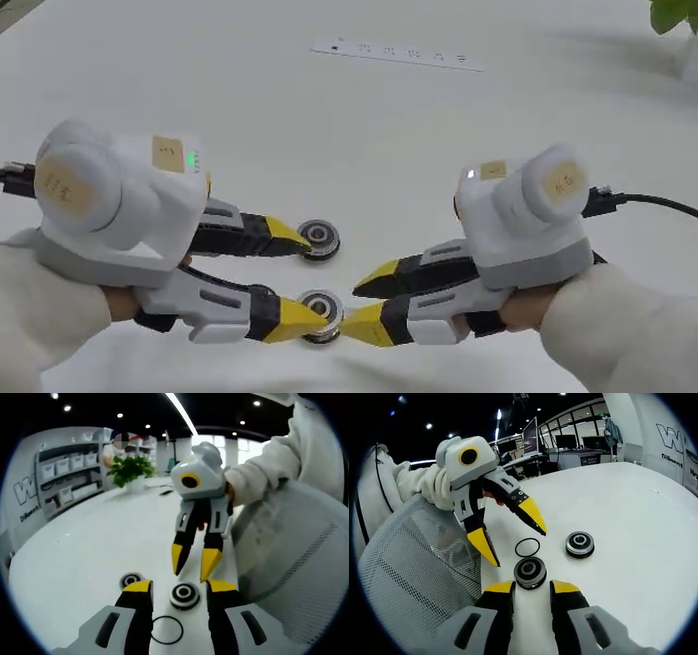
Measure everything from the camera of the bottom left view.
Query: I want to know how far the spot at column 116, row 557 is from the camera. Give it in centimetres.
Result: 22.6 centimetres.
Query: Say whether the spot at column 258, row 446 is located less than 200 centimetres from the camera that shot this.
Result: No.
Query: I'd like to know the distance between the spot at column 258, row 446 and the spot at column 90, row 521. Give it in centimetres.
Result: 613.9 centimetres.
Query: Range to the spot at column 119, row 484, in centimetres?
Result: 71.1 centimetres.
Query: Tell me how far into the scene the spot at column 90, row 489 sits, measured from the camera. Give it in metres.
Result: 1.907 metres.
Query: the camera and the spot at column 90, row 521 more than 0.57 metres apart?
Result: No.
